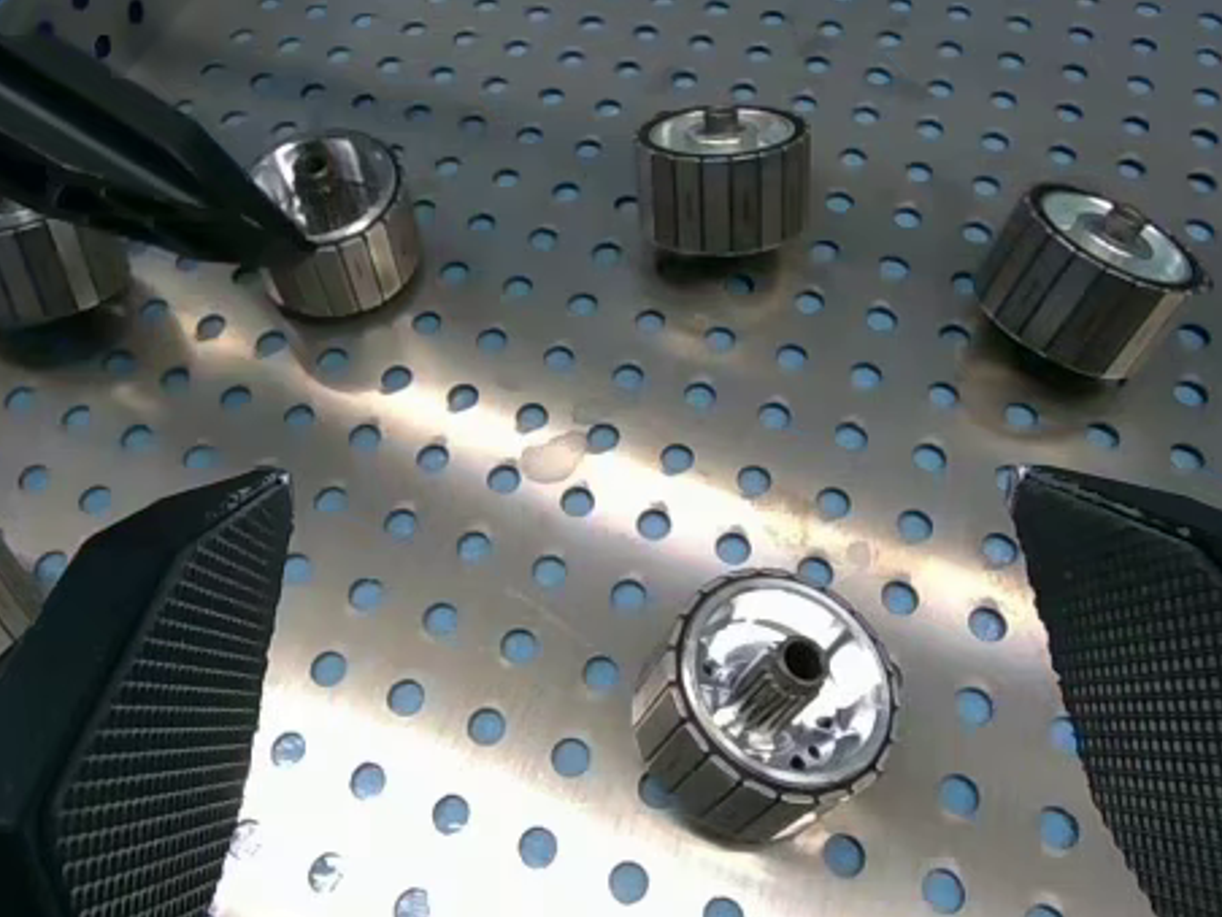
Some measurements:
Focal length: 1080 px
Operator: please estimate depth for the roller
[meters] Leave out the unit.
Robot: 0.163
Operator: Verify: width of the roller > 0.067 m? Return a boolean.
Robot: false
